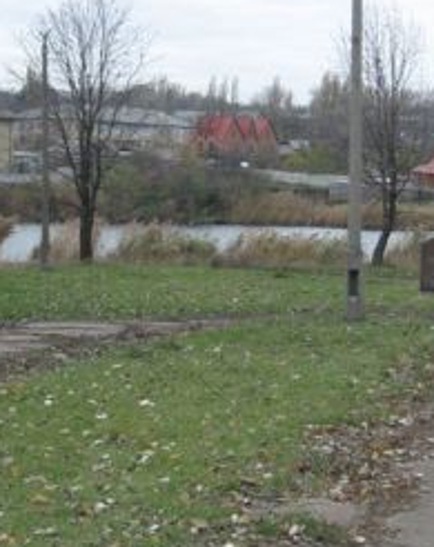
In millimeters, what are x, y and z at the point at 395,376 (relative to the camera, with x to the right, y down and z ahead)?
(1846, 1073, 14078)

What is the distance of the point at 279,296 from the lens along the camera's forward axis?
26.1 meters

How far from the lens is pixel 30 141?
6710 cm

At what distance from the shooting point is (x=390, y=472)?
378 inches

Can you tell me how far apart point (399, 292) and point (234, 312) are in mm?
7398

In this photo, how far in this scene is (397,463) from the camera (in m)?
9.98

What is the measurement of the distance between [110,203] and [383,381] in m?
47.6

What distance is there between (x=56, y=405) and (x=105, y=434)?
1484 mm

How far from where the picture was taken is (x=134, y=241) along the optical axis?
4312 centimetres

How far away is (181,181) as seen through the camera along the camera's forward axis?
61339mm

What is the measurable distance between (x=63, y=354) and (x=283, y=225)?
4254 centimetres

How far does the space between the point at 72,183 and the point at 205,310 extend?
29.2 metres

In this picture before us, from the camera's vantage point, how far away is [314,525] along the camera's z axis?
25.6 feet

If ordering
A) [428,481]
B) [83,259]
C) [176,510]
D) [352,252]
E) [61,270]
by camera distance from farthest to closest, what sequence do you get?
[83,259]
[61,270]
[352,252]
[428,481]
[176,510]

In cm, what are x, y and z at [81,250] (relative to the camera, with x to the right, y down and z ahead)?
(-423, -73, 4210)

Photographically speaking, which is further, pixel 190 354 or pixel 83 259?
pixel 83 259

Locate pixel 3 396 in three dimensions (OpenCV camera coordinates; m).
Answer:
(-1.90, 1.10, 12.05)

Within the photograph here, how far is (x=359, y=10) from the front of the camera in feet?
67.9

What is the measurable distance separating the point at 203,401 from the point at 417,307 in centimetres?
1299

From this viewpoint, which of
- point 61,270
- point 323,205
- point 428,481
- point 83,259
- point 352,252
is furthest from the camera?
point 323,205

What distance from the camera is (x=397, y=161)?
147ft

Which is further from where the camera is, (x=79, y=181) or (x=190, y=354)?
(x=79, y=181)

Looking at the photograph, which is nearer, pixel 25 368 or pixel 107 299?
pixel 25 368
